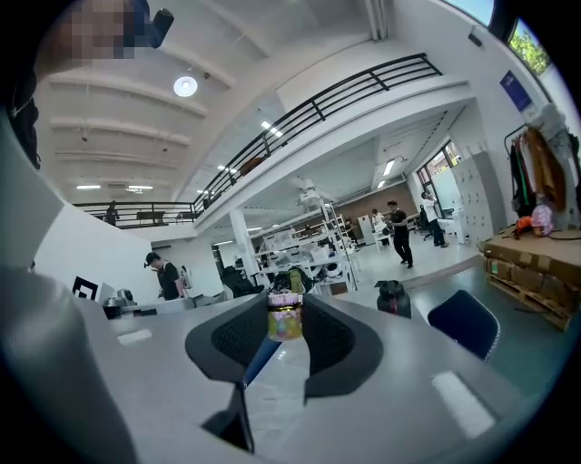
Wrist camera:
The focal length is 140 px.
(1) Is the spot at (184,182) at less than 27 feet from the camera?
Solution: yes
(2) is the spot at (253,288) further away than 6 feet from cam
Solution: yes
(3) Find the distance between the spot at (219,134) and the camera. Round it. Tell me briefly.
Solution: Estimated at 11 feet.
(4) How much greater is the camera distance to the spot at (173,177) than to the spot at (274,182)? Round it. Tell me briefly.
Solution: About 10 feet further away.
